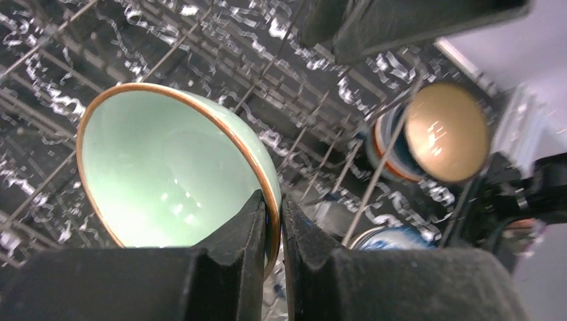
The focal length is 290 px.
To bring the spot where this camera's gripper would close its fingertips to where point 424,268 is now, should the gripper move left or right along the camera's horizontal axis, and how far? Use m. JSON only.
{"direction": "right", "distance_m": 0.019}

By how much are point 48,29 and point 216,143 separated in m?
0.360

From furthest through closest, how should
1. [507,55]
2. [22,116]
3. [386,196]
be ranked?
[507,55] → [386,196] → [22,116]

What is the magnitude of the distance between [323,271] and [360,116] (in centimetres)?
45.9

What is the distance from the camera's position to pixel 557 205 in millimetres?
387

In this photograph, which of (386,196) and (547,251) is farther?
(547,251)

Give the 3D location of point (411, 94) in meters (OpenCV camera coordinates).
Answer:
(0.154, -0.080, 0.333)

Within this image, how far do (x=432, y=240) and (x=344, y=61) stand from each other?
41.4cm

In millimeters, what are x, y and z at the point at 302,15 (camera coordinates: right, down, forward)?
(41, -253, 491)

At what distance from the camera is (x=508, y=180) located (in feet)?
1.550

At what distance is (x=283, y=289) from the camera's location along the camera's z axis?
1.201ft

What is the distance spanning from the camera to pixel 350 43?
0.133 meters

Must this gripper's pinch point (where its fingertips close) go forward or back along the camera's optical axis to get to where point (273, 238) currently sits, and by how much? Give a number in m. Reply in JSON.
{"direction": "back", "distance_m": 0.025}

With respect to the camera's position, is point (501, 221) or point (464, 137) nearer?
point (464, 137)

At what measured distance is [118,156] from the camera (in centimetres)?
16.5

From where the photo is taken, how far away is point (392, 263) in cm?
3.3

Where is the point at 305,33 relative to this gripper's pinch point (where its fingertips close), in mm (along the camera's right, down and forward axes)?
(22, -113, 63)

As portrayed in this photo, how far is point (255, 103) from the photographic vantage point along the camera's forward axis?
422mm

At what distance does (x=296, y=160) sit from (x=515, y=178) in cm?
42.0

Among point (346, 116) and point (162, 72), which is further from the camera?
point (346, 116)

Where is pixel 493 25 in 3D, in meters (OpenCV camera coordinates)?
(0.095, -0.061, 0.126)

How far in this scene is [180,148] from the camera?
0.175 m

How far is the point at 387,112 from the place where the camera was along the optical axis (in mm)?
372

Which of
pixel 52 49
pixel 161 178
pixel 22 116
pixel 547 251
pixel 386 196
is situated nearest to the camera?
pixel 161 178

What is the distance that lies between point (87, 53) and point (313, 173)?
0.341 m

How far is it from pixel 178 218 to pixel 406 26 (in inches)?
6.56

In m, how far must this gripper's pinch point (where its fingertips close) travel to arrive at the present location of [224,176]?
0.041
